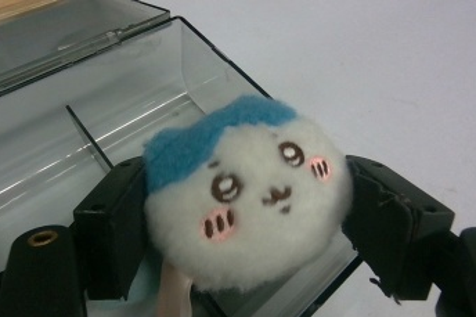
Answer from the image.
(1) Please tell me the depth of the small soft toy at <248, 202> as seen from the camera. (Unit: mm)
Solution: ~67 millimeters
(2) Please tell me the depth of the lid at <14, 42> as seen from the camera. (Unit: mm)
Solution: ~184 millimeters
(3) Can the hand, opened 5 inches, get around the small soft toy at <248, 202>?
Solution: yes
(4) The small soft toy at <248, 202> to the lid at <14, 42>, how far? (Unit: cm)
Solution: ~19.6 centimeters
